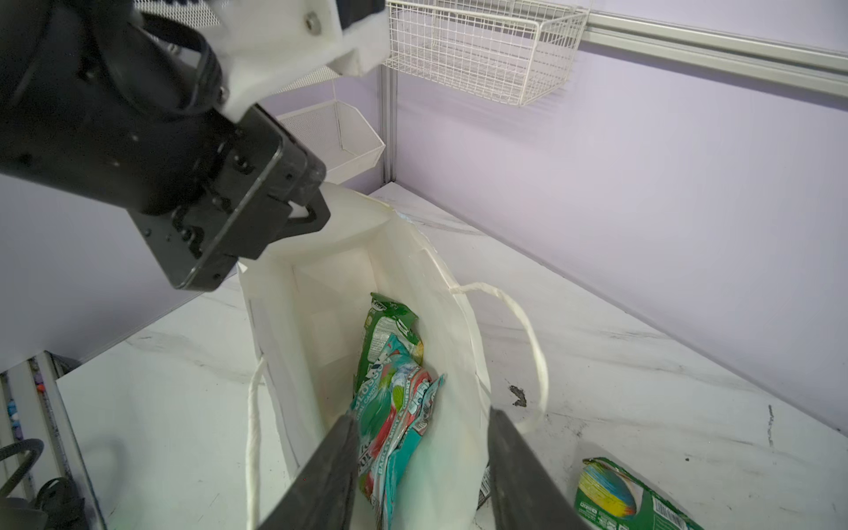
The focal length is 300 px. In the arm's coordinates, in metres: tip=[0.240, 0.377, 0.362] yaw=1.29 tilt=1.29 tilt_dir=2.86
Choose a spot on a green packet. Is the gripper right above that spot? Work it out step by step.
Green packet: at (616, 503)
Going straight down, the gripper lands: below the image
Offset right in the image ~ 0.238 m
Offset up in the image ~ 0.034 m
Image right, in the arm's axes = (cos(yaw), sin(yaw)) = (cos(1.29), sin(1.29)) = (0.277, 0.961)
Image up, in the arm's axes = (-sin(yaw), cos(yaw)) = (-0.961, 0.277)
Move = offset right * image right + offset up * image up = 0.238 * (0.277, 0.961) + 0.034 * (-0.961, 0.277) = (0.033, 0.238) m
Target = tip + move = (0.240, 0.377) + (0.033, 0.238) = (0.273, 0.615) m
Length of the move = sqrt(0.033**2 + 0.238**2) = 0.240 m
Lined up (within 0.02 m)? 0.240 >= 0.02, so no
